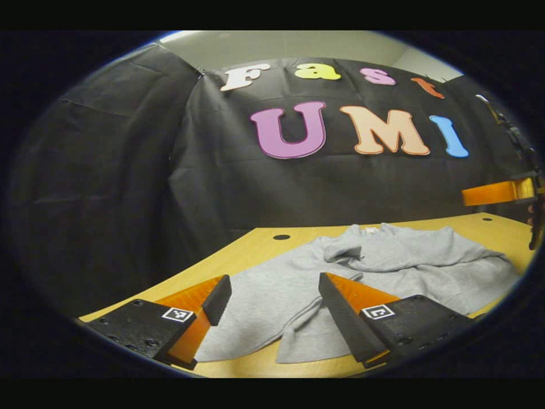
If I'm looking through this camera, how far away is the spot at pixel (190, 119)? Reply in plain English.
The spot at pixel (190, 119) is at a depth of 0.757 m.
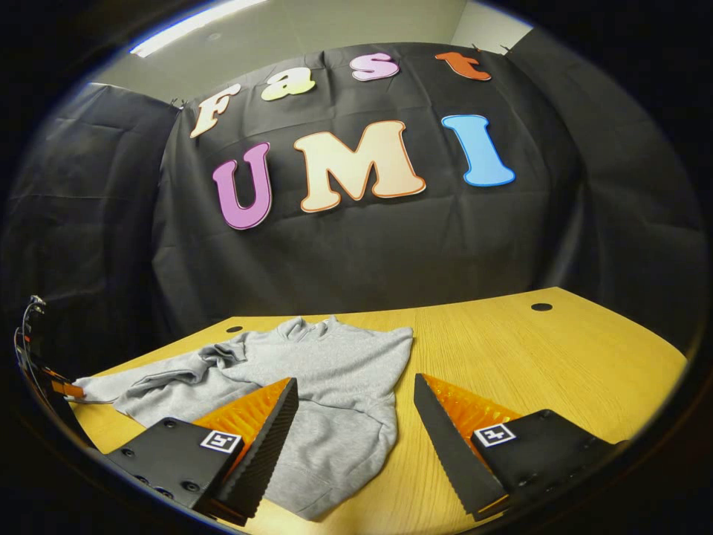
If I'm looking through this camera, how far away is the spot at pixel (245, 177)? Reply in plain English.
The spot at pixel (245, 177) is at a depth of 0.732 m.
